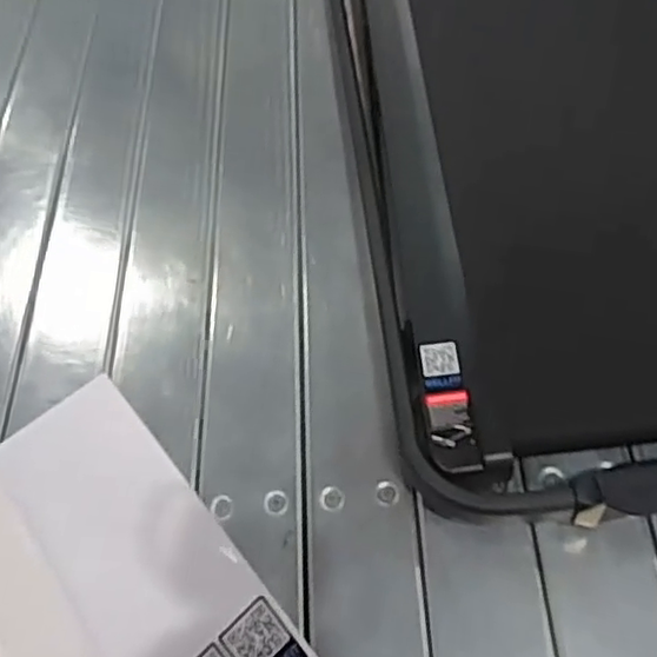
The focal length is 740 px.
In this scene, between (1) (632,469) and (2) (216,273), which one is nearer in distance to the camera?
(1) (632,469)

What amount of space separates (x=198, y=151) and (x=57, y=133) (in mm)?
205

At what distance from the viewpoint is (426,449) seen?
2.058ft

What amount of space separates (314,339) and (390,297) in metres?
0.096

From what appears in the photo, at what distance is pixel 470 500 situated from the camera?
612 mm

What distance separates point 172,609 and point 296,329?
1.322ft

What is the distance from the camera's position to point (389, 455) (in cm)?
69.0

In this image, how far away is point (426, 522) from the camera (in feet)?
2.163

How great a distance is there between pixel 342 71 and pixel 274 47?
157 millimetres

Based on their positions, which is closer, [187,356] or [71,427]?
[71,427]

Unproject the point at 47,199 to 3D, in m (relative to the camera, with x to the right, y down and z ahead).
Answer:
(-0.352, -0.163, 0.944)

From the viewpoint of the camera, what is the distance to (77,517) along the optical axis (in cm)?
41.3

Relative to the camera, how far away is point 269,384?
0.759 metres

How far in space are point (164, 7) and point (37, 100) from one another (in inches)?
10.10

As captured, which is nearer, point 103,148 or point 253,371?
point 253,371

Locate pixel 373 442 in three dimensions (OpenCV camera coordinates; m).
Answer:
(0.043, 0.106, 0.699)

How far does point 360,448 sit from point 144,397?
0.224m

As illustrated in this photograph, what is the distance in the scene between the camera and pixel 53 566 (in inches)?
16.04

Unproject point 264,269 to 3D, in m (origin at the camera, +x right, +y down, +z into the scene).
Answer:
(-0.072, -0.068, 0.838)

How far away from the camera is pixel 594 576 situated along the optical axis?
624 millimetres

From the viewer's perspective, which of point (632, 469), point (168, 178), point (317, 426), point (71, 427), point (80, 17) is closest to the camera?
point (71, 427)

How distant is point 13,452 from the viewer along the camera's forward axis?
0.408m

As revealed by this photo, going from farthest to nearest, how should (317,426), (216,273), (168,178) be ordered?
(168,178), (216,273), (317,426)
